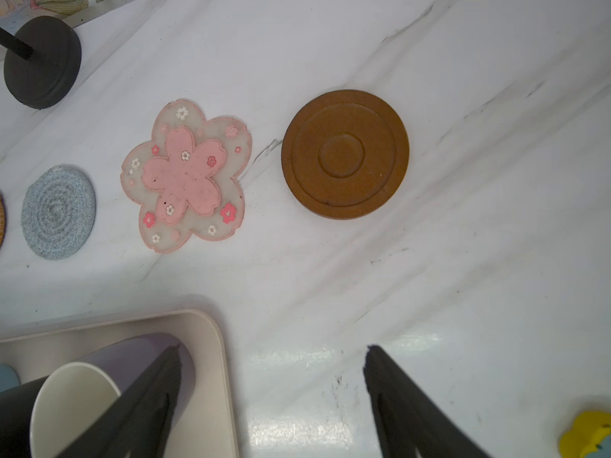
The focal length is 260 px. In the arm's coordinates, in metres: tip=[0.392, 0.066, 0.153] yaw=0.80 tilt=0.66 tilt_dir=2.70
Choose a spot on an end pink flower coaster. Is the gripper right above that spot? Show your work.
End pink flower coaster: pixel (182, 169)
Going straight down, the gripper lands at: (306, 300)
Gap right in the image: about -0.128 m
Gap up in the image: about 0.124 m
Image right, in the arm's axes = (cos(yaw), sin(yaw)) = (cos(0.80), sin(0.80)) = (0.697, 0.717)
Image up, in the arm's axes = (-sin(yaw), cos(yaw)) = (-0.717, 0.697)
Move = gap right * image right + gap up * image up = -0.128 * (0.697, 0.717) + 0.124 * (-0.717, 0.697) = (-0.178, -0.005) m
New position = tip + move = (0.392, 0.066) + (-0.178, -0.005) = (0.214, 0.061) m
Distance to move = sqrt((-0.178)^2 + (-0.005)^2) = 0.178 m
Lined up (within 0.02 m)? 0.178 >= 0.02, so no
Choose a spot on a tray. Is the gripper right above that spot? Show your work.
Tray: pixel (202, 434)
Going straight down, the gripper lands at: (306, 300)
Gap right in the image: about -0.099 m
Gap up in the image: about -0.116 m
Image right, in the arm's axes = (cos(yaw), sin(yaw)) = (cos(0.80), sin(0.80)) = (0.697, 0.717)
Image up, in the arm's axes = (-sin(yaw), cos(yaw)) = (-0.717, 0.697)
Move = gap right * image right + gap up * image up = -0.099 * (0.697, 0.717) + (-0.116) * (-0.717, 0.697) = (0.014, -0.152) m
New position = tip + move = (0.392, 0.066) + (0.014, -0.152) = (0.406, -0.086) m
Distance to move = sqrt(0.014^2 + (-0.152)^2) = 0.153 m
Lined up (within 0.02 m)? 0.153 >= 0.02, so no
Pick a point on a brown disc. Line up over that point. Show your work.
Brown disc: pixel (345, 140)
Going straight down, the gripper lands at: (306, 300)
Gap right in the image: about 0.039 m
Gap up in the image: about 0.133 m
Image right, in the arm's axes = (cos(yaw), sin(yaw)) = (cos(0.80), sin(0.80)) = (0.697, 0.717)
Image up, in the arm's axes = (-sin(yaw), cos(yaw)) = (-0.717, 0.697)
Move = gap right * image right + gap up * image up = 0.039 * (0.697, 0.717) + 0.133 * (-0.717, 0.697) = (-0.068, 0.121) m
New position = tip + move = (0.392, 0.066) + (-0.068, 0.121) = (0.324, 0.187) m
Distance to move = sqrt((-0.068)^2 + 0.121^2) = 0.139 m
Lined up before moving (within 0.02 m)? 0.139 >= 0.02, so no
